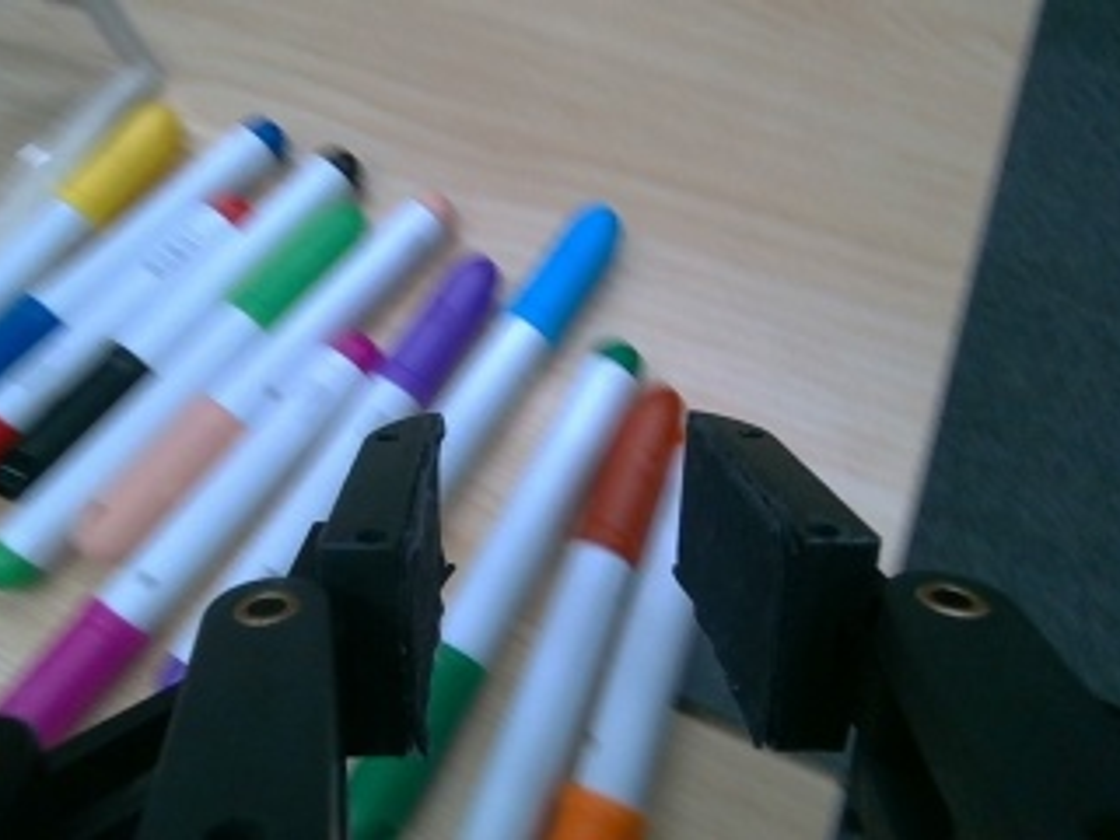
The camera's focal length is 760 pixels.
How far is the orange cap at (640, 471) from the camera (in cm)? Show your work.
Physical span ~ 1.5 cm
Endpoints: (605, 459), (664, 480)
Span in pixels = sqrt((664 - 605)**2 + (480 - 459)**2) = 63 px
Distance = focal length * physical span / span in pixels = 760 * 1.5 / 63 = 18.1 cm
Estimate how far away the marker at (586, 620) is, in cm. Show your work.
Physical span ~ 1.4 cm
Endpoints: (552, 608), (611, 630)
Span in pixels = sqrt((611 - 552)**2 + (630 - 608)**2) = 63 px
Distance = focal length * physical span / span in pixels = 760 * 1.4 / 63 = 16.9 cm
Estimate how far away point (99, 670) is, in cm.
16.7
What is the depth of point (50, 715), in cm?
16.2
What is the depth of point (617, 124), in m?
0.250
